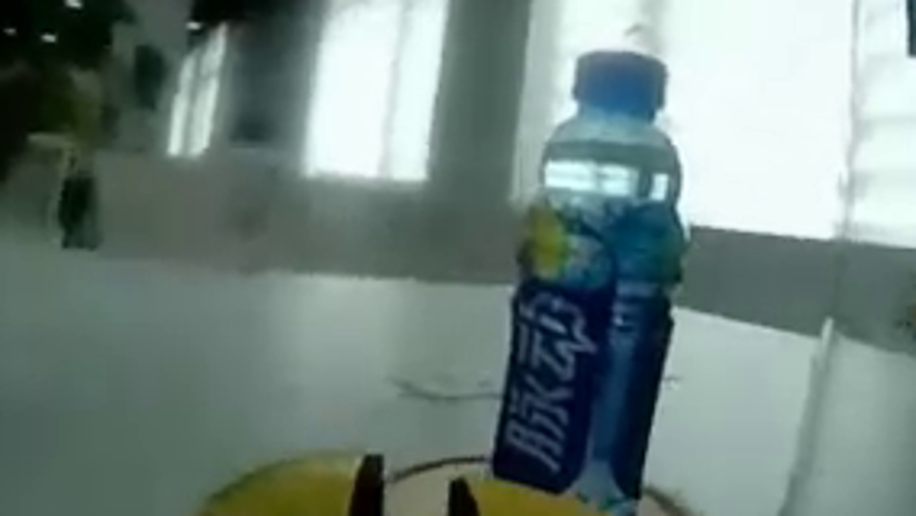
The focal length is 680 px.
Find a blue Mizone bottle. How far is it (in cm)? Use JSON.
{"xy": [585, 301], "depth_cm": 25.3}
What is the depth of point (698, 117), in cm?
187.6
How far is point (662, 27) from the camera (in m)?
2.040
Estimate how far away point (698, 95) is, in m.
1.887
